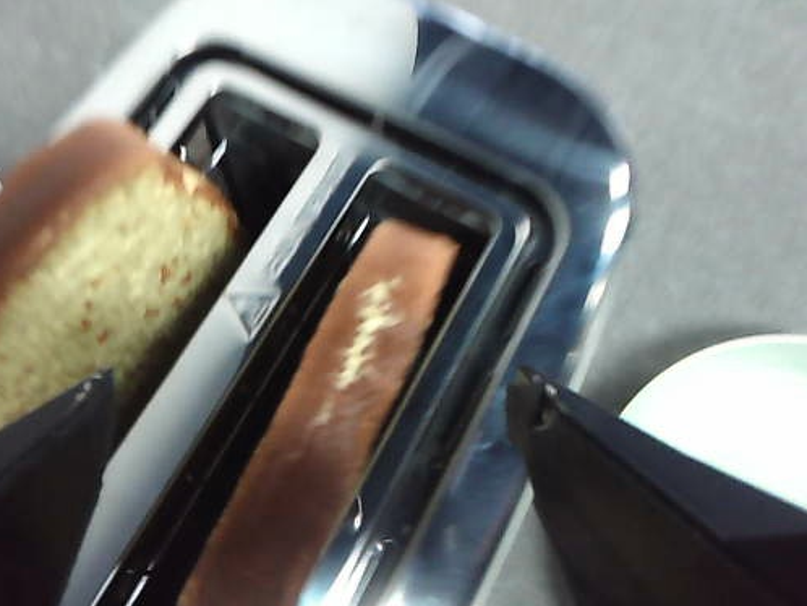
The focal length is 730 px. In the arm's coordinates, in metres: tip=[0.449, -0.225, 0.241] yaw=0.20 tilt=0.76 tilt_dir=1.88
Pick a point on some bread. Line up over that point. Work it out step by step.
Bread: at (292, 498)
Spot straight below the gripper: (315, 397)
Offset right in the image ~ -0.005 m
Offset up in the image ~ -0.017 m
Image right, in the arm's axes = (cos(yaw), sin(yaw)) = (cos(0.20), sin(0.20)) = (0.980, 0.199)
Image up, in the arm's axes = (-sin(yaw), cos(yaw)) = (-0.199, 0.980)
Move = offset right * image right + offset up * image up = -0.005 * (0.980, 0.199) + (-0.017) * (-0.199, 0.980) = (-0.002, -0.018) m
New position = tip + move = (0.449, -0.225) + (-0.002, -0.018) = (0.447, -0.243) m
Distance to move = sqrt((-0.002)**2 + (-0.018)**2) = 0.018 m
Lined up before moving (within 0.02 m)? 0.018 < 0.02, so yes
